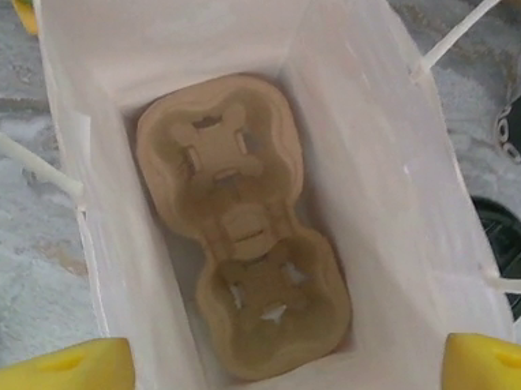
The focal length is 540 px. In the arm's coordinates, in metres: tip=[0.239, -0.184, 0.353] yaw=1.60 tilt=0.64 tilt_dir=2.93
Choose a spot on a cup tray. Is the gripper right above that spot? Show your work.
Cup tray: at (244, 225)
Where the gripper would land: (214, 284)
Error right in the image ≈ 0.019 m
Error up in the image ≈ 0.040 m
Image right, in the arm's axes = (cos(yaw), sin(yaw)) = (cos(1.60), sin(1.60)) = (-0.029, 1.000)
Image up, in the arm's axes = (-sin(yaw), cos(yaw)) = (-1.000, -0.029)
Move = error right × image right + error up × image up = 0.019 × (-0.029, 1.000) + 0.040 × (-1.000, -0.029) = (-0.041, 0.018) m
Goal = tip + move = (0.239, -0.184) + (-0.041, 0.018) = (0.198, -0.166) m
Distance to move = √((-0.041)² + 0.018²) = 0.045 m
Lined up (within 0.02 m)? 0.045 ≥ 0.02, so no
